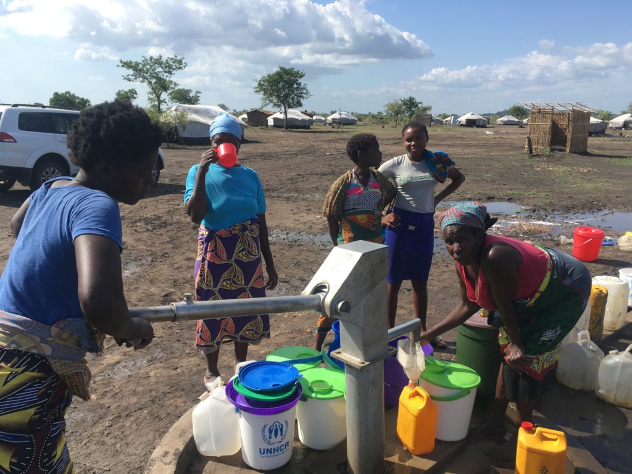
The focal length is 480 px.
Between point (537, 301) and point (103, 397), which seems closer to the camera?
point (537, 301)

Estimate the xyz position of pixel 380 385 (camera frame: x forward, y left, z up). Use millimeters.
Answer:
(1967, -264, -607)

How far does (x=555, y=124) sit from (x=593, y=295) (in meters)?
19.3

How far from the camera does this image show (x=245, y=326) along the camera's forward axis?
10.4 ft

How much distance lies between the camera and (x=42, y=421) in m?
1.54

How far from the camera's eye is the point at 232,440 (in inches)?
96.7

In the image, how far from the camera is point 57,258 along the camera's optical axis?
1.45 metres

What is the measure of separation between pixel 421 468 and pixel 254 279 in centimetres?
151

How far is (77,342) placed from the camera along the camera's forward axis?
154 centimetres

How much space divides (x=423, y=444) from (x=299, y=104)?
45594mm

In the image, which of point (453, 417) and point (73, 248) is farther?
point (453, 417)

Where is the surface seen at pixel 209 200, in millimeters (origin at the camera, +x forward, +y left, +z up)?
(3020, 669, 231)

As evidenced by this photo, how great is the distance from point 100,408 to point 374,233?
2.27 meters

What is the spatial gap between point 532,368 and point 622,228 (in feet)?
23.0

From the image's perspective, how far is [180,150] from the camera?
22984 mm

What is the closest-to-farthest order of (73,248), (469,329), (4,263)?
(73,248) → (469,329) → (4,263)

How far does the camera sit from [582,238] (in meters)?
6.18

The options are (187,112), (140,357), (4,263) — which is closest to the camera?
(140,357)

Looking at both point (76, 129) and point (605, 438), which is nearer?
point (76, 129)

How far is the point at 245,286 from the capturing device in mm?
3125

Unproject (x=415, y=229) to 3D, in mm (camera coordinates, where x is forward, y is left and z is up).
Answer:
(3848, -798, 57)

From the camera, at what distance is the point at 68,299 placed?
4.92 feet

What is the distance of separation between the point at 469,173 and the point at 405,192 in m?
11.7
